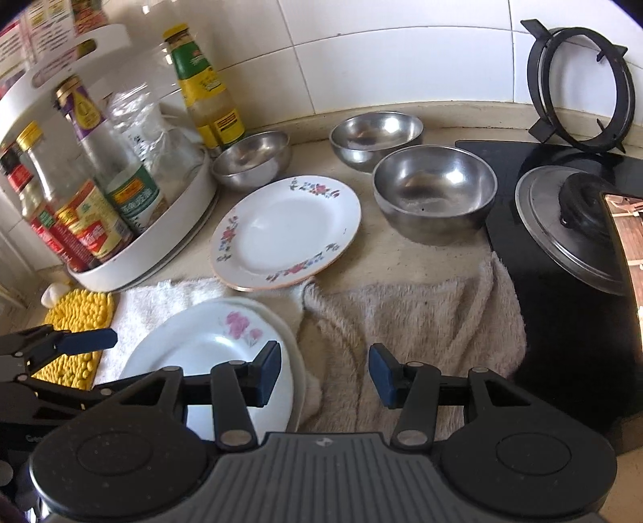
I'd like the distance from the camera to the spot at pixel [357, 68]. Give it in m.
0.369
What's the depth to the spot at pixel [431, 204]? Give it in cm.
27.8
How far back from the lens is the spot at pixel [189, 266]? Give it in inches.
13.6
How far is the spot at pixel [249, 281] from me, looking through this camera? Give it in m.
0.283
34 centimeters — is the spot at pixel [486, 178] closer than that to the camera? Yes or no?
yes
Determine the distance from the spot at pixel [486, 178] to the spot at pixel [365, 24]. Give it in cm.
29.3
